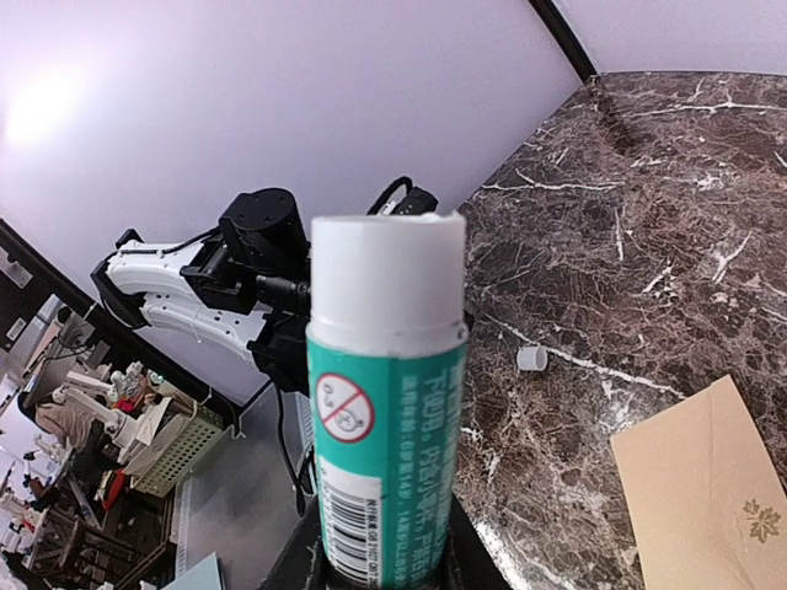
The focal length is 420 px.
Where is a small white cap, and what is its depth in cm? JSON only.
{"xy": [531, 357], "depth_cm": 37.8}
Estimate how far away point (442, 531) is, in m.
0.063
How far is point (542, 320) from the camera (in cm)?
42.5
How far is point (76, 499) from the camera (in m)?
2.496
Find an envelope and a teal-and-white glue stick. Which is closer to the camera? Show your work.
Envelope: at (706, 500), depth ≈ 20.0 cm
Teal-and-white glue stick: at (386, 332), depth ≈ 5.1 cm
Compare the depths: 5.1 < 20.0
Closer: teal-and-white glue stick
